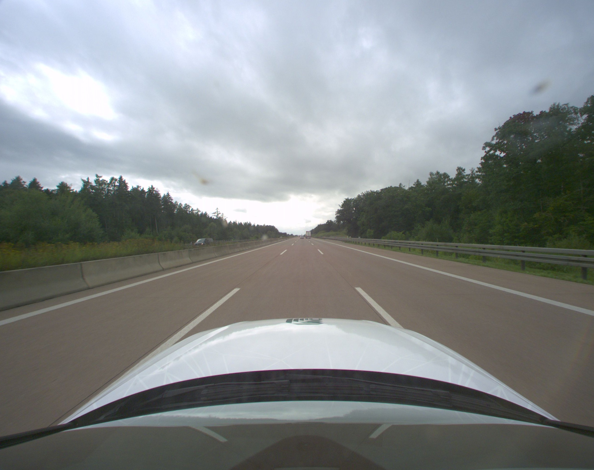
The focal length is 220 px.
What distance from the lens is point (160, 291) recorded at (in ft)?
20.8

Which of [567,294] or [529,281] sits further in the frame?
[529,281]

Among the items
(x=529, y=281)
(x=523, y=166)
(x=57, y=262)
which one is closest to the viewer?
(x=57, y=262)

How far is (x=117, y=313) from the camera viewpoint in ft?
15.0

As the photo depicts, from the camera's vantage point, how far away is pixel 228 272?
31.4 feet

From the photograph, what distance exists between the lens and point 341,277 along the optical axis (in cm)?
791

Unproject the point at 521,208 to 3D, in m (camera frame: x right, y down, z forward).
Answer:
(31.66, -3.61, 31.89)

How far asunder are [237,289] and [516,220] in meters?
41.8

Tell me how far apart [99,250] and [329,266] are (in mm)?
9104

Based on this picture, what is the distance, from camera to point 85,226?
42231mm

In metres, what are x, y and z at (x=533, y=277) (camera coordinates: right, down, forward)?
(7.82, 1.46, 7.49)

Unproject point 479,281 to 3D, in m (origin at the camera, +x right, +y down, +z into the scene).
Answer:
(5.60, 1.47, 6.99)

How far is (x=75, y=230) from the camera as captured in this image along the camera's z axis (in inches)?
1552

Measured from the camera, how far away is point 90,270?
23.0 feet

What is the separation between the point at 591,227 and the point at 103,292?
43360mm

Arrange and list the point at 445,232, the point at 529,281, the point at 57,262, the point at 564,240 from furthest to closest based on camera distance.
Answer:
1. the point at 445,232
2. the point at 564,240
3. the point at 529,281
4. the point at 57,262

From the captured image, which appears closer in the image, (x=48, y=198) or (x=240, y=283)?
(x=240, y=283)

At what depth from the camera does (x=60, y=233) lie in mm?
37689

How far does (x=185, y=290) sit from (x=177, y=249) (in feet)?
23.0

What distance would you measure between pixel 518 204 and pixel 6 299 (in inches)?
1862

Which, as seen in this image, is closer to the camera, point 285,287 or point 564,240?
point 285,287

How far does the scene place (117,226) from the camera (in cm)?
7954

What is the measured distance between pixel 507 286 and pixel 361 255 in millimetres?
10084
